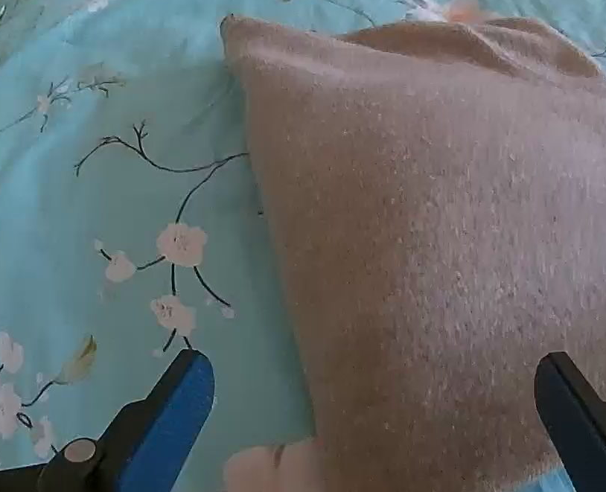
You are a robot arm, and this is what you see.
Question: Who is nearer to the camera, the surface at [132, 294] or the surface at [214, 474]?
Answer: the surface at [214, 474]

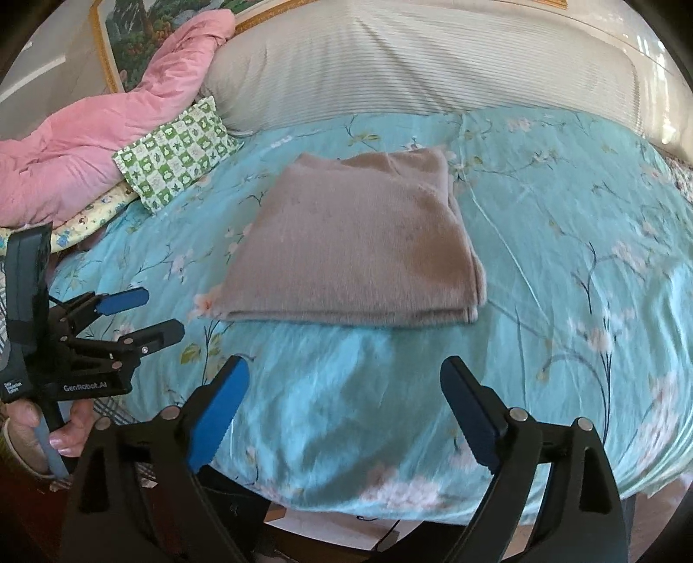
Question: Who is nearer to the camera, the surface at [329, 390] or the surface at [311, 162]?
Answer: the surface at [329, 390]

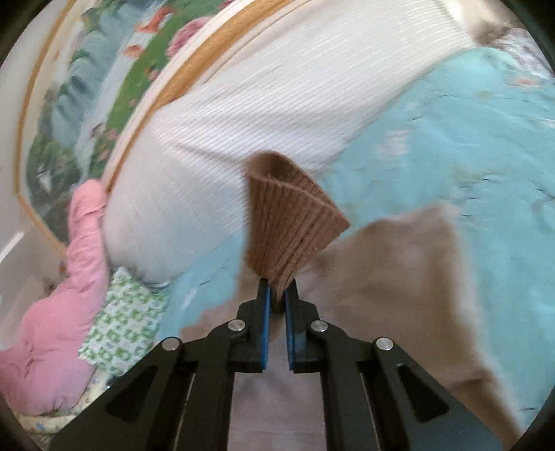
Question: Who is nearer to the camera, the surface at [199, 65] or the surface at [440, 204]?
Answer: the surface at [440, 204]

